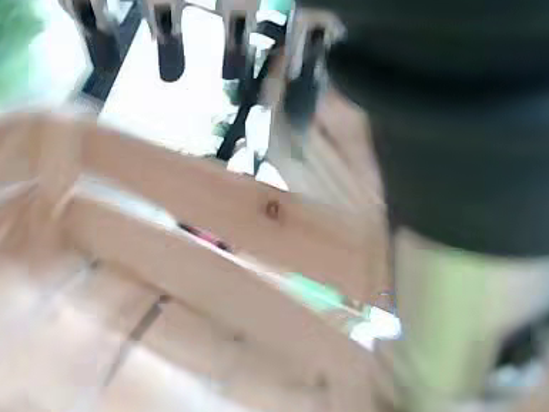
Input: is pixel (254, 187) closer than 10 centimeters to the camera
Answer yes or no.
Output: No
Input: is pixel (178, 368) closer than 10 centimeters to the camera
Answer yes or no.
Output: No
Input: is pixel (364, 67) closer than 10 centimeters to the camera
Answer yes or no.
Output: Yes
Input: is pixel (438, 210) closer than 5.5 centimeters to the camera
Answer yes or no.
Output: No
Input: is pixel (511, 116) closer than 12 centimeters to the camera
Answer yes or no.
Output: Yes
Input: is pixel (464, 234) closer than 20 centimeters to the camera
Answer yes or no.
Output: Yes
